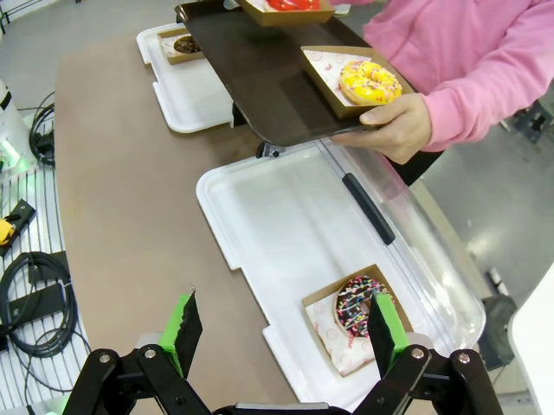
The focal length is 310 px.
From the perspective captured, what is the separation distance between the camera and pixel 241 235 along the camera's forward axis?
0.504m

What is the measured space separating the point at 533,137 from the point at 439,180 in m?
1.963

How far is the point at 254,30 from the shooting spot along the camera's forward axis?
1.471 ft

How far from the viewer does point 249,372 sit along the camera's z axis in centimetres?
40.9

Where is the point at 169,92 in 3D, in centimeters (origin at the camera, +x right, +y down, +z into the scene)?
(-24.5, -27.7, 64.4)

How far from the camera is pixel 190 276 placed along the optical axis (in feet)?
1.526

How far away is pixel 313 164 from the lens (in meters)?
0.600

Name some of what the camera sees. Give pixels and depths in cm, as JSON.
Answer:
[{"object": "sprinkled donut", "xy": [360, 305], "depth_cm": 43.9}]

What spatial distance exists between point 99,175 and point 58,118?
9.24 inches

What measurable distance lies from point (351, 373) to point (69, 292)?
553mm

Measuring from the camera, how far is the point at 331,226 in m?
0.539

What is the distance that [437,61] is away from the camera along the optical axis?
54.2 centimetres

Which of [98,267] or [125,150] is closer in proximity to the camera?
[98,267]

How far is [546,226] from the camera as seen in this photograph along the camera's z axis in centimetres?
196.2

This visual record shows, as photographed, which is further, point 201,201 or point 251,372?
point 201,201

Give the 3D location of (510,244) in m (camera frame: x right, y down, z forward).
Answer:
(1.674, 0.217, 1.797)

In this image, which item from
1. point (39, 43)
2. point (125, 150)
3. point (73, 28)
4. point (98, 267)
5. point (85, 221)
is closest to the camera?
point (98, 267)

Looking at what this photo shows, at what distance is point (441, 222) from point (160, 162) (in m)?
1.723
